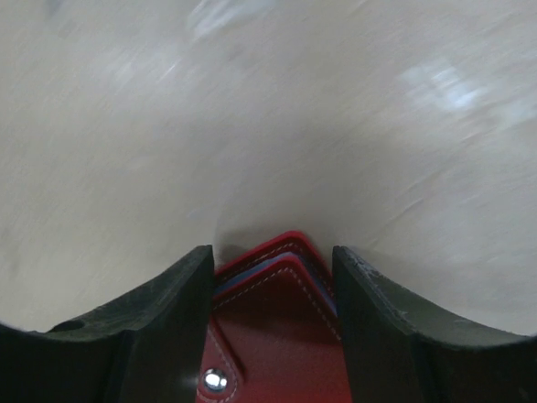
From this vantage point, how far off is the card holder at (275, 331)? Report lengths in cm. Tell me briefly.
Maybe 14.3 centimeters.
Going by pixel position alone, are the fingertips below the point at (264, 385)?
No.
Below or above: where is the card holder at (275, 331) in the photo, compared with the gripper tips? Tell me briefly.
In the photo, the card holder at (275, 331) is below the gripper tips.
